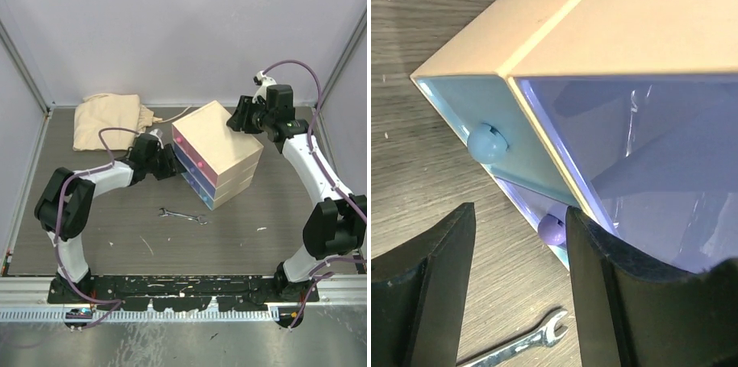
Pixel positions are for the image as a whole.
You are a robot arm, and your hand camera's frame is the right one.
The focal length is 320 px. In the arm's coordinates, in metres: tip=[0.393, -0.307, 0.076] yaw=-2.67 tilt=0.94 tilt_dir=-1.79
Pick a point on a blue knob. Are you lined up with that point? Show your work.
Blue knob: at (549, 228)
Going straight down, the gripper lands at: (459, 187)
Error right in the image ≈ 0.029 m
Error up in the image ≈ -0.019 m
Image right, in the arm's axes = (cos(yaw), sin(yaw)) = (cos(-2.67), sin(-2.67)) = (-0.891, -0.454)
Image up, in the arm's axes = (-sin(yaw), cos(yaw)) = (0.454, -0.891)
Move = error right * image right + error up * image up = 0.029 * (-0.891, -0.454) + (-0.019) * (0.454, -0.891) = (-0.034, 0.004) m
Goal = tip + move = (0.393, -0.307) + (-0.034, 0.004) = (0.359, -0.303) m
Length of the move = sqrt((-0.034)^2 + 0.004^2) = 0.034 m
Lined up (within 0.02 m)? 0.034 >= 0.02, so no
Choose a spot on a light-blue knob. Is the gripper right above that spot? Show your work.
Light-blue knob: at (486, 141)
Going straight down, the gripper lands at: (459, 187)
Error right in the image ≈ -0.010 m, ignoring height (the point only appears right of the landing spot because of the viewpoint)
Error up in the image ≈ 0.032 m
Image right, in the arm's axes = (cos(yaw), sin(yaw)) = (cos(-2.67), sin(-2.67)) = (-0.891, -0.454)
Image up, in the arm's axes = (-sin(yaw), cos(yaw)) = (0.454, -0.891)
Move = error right * image right + error up * image up = -0.010 * (-0.891, -0.454) + 0.032 * (0.454, -0.891) = (0.023, -0.024) m
Goal = tip + move = (0.393, -0.307) + (0.023, -0.024) = (0.416, -0.331) m
Length of the move = sqrt(0.023^2 + (-0.024)^2) = 0.033 m
Lined up (within 0.02 m)? 0.033 >= 0.02, so no
